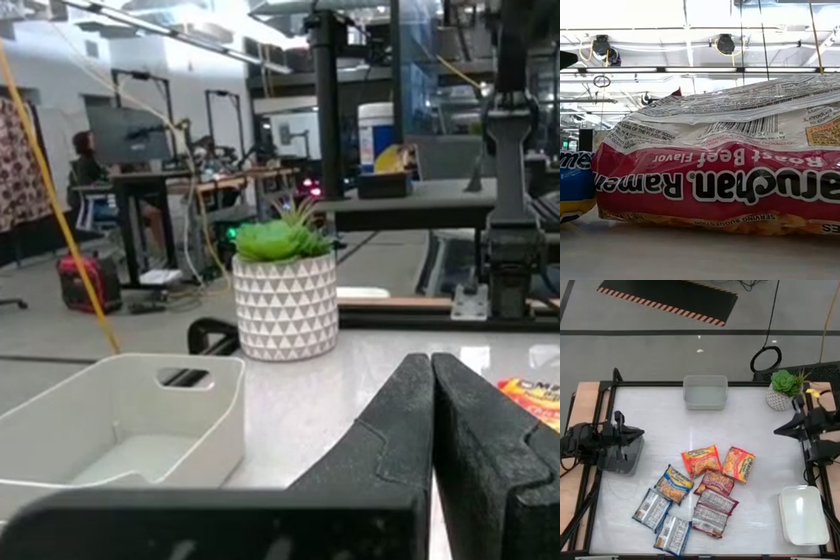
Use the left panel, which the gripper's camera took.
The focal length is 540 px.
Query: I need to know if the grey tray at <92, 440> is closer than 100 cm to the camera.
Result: yep
